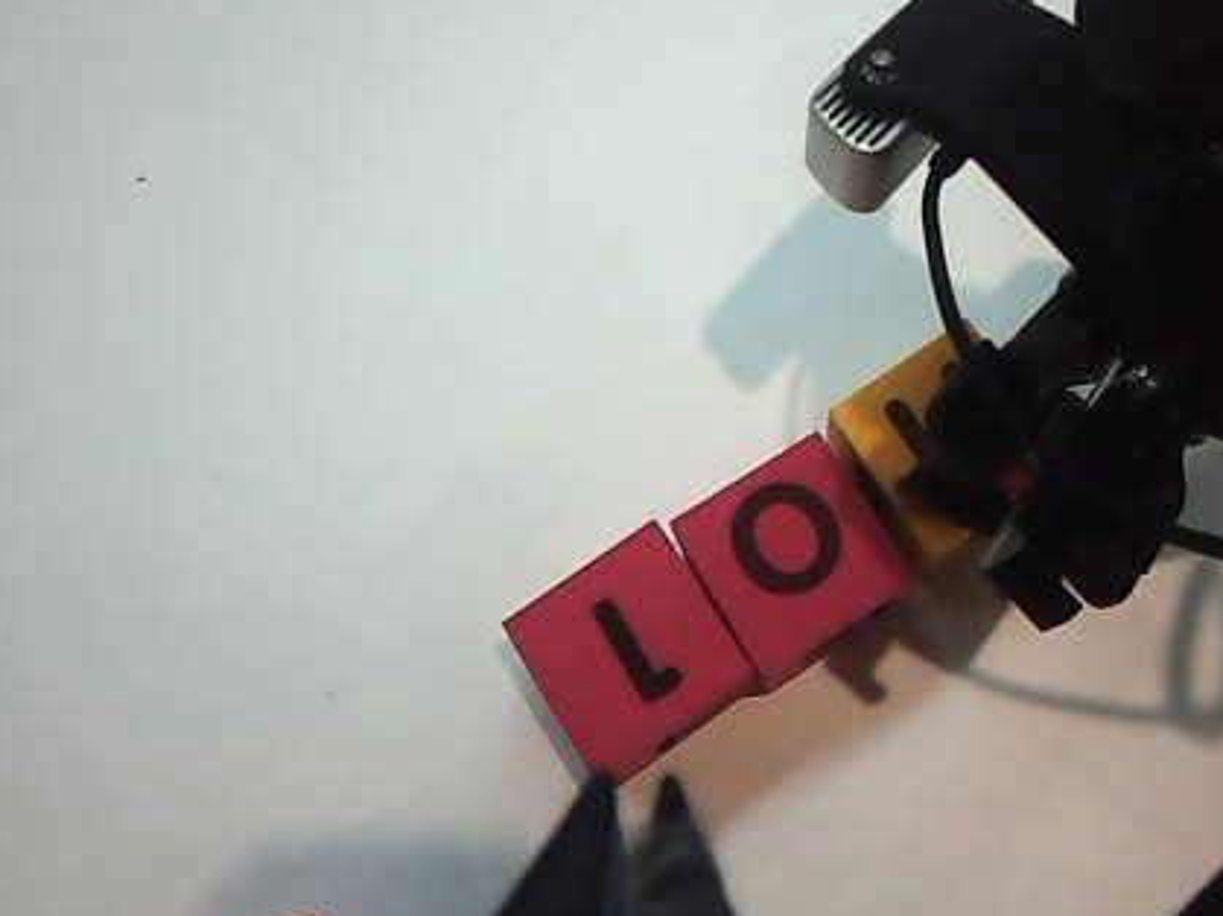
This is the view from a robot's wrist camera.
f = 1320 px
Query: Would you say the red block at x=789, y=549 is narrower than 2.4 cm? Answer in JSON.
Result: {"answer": false}
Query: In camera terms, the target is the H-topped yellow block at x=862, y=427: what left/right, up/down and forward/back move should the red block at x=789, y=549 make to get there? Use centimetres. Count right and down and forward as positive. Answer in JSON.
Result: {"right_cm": 2.1, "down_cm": -3.5, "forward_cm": -0.2}
